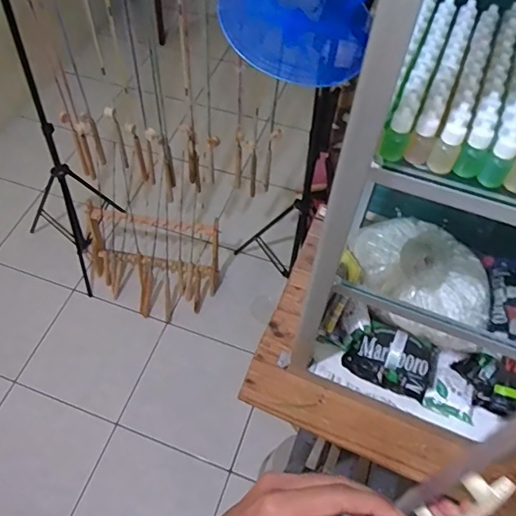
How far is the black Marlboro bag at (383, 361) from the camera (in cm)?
78.6
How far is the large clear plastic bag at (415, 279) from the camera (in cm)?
77.7
